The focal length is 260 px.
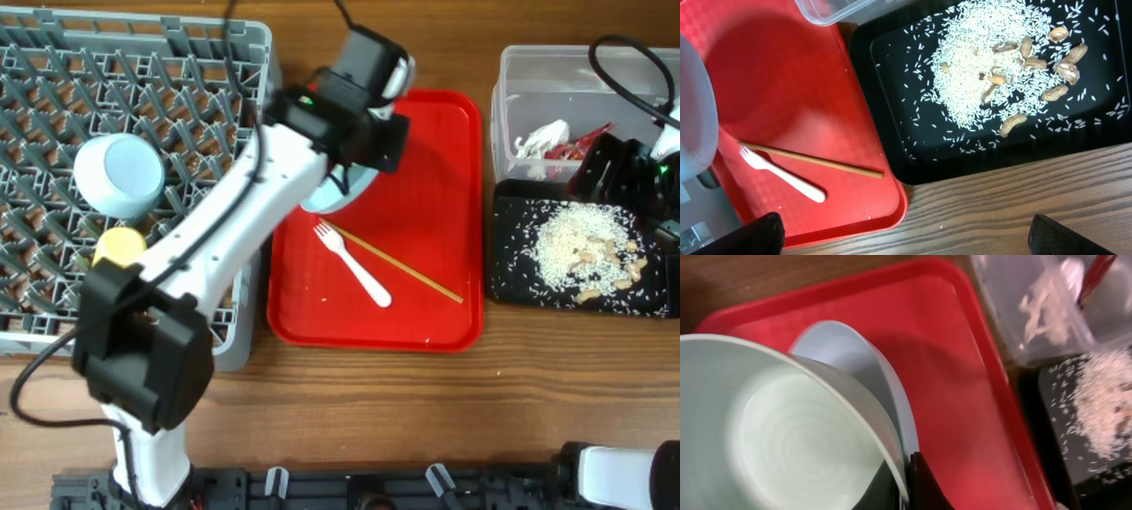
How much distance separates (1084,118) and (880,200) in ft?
0.89

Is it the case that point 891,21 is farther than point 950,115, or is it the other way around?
point 950,115

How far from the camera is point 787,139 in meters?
0.37

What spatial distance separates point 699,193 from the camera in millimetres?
397

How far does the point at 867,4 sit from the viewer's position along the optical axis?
0.660 ft

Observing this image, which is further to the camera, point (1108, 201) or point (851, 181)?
point (851, 181)

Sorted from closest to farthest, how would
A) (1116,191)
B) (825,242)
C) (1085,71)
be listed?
(1085,71) < (1116,191) < (825,242)

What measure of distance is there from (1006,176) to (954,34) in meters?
0.18

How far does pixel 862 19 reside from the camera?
259 millimetres

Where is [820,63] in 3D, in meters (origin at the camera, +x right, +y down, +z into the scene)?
(-0.110, -0.082, 0.328)

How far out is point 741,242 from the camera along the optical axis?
0.233 feet

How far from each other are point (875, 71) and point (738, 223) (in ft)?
1.20

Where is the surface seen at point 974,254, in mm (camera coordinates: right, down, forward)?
(95, 176, 352)

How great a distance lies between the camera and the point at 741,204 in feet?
1.40

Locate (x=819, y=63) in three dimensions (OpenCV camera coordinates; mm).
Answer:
(-111, -82, 329)

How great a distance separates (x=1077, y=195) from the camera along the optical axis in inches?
11.72

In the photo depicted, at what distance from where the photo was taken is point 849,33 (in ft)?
1.01

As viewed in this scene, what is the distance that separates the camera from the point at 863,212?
377mm

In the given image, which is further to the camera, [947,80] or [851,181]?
[851,181]

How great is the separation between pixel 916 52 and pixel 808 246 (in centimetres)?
36.2

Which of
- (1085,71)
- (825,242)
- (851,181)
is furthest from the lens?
(825,242)

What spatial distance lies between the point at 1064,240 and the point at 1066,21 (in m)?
0.25

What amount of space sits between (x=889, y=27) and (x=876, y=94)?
0.253 ft
